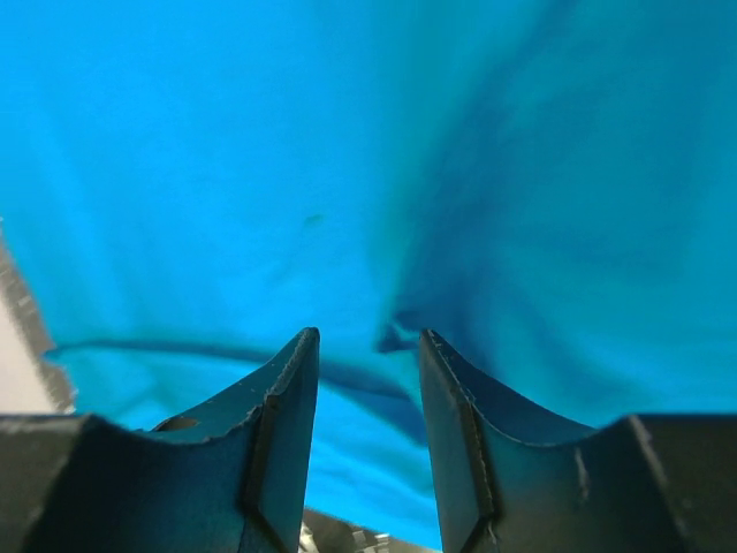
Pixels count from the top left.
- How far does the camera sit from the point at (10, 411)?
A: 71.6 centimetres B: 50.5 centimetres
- B
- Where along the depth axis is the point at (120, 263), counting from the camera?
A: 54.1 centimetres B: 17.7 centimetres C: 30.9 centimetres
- C
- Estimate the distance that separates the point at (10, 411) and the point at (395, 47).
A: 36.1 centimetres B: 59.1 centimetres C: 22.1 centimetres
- B
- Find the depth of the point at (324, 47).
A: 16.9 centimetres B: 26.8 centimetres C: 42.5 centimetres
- A
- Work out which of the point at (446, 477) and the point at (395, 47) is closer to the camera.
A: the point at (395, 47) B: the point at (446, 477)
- B
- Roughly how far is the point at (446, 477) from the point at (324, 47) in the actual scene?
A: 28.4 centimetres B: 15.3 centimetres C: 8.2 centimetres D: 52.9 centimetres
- B
